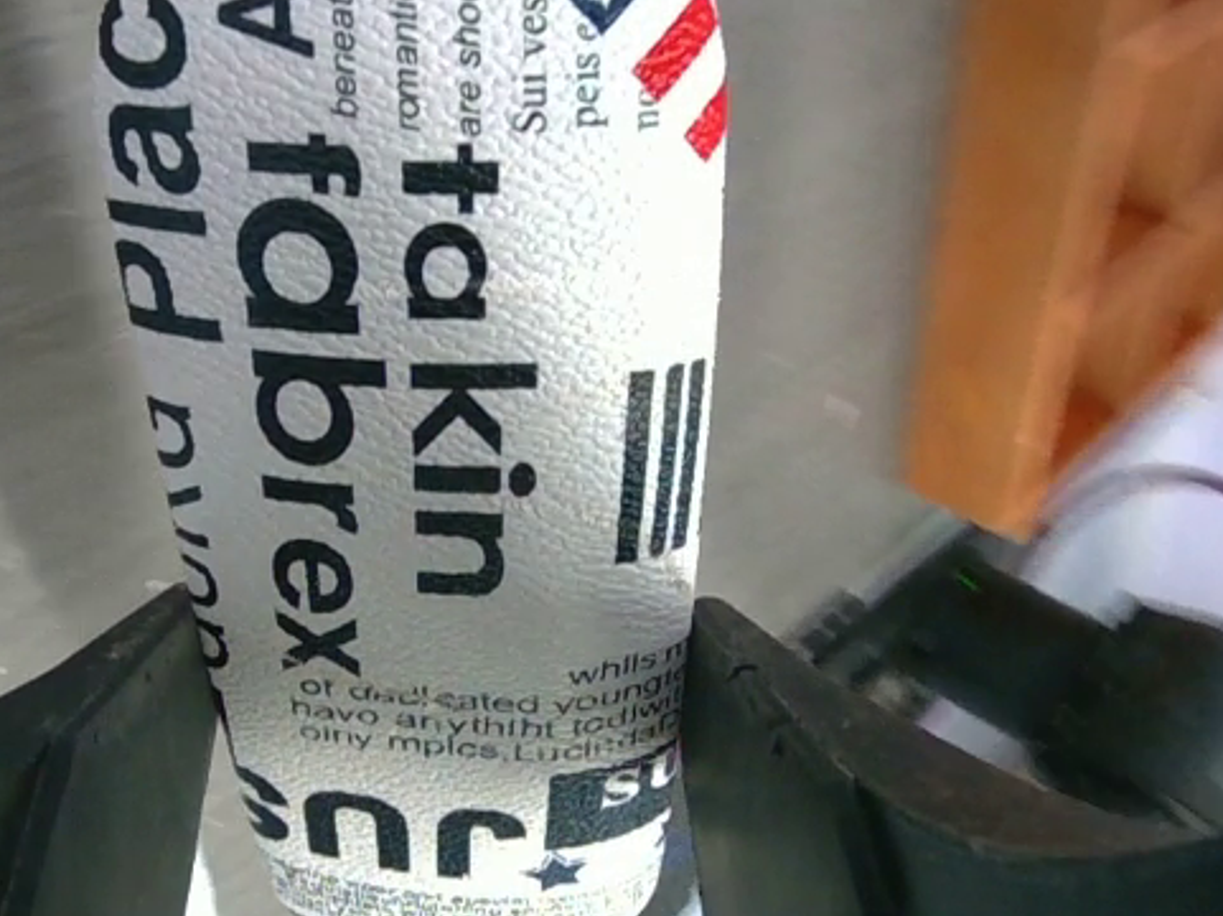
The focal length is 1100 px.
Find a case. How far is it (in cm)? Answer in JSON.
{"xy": [448, 362], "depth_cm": 10.3}
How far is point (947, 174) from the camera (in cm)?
34.8
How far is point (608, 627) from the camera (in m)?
0.12
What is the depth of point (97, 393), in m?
0.19
